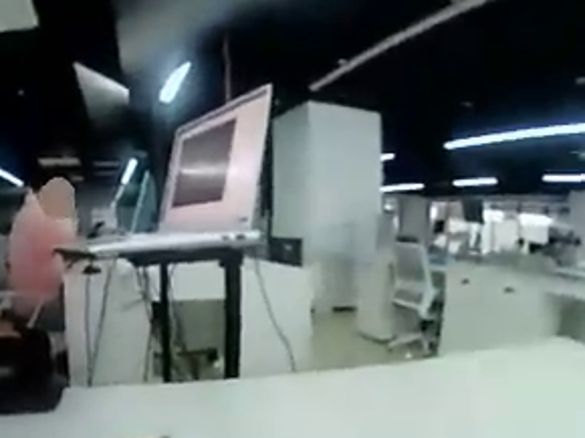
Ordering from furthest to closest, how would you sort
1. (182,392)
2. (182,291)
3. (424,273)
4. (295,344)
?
(424,273) > (295,344) > (182,291) > (182,392)

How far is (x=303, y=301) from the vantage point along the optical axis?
2184 mm

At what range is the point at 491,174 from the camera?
187.11 inches

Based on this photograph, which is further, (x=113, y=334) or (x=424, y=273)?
(x=424, y=273)

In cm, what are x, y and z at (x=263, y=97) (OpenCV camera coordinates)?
(-4.1, -20.2, 68.8)

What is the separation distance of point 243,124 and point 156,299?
1.295m

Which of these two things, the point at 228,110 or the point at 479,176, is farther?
the point at 479,176

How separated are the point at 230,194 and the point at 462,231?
176.99 inches

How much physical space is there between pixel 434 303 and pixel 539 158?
2421 millimetres

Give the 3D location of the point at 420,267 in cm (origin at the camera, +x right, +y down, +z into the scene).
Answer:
(103.2, 34.2, 328.2)

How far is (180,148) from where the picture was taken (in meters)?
0.911

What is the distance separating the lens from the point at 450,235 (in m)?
4.784

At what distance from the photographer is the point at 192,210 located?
79.4 centimetres

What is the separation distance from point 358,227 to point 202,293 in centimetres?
326.0

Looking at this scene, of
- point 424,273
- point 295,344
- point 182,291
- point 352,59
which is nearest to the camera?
point 182,291

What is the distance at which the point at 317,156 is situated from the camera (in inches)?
191.11

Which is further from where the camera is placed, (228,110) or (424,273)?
(424,273)

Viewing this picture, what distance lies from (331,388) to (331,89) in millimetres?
4743

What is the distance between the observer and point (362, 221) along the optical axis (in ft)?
16.513

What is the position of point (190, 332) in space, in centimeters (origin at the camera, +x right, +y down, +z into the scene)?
(-52.0, 57.9, 208.0)

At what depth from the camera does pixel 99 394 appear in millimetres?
420

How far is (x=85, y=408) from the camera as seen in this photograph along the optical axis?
0.378m

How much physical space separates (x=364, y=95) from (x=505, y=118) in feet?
5.585
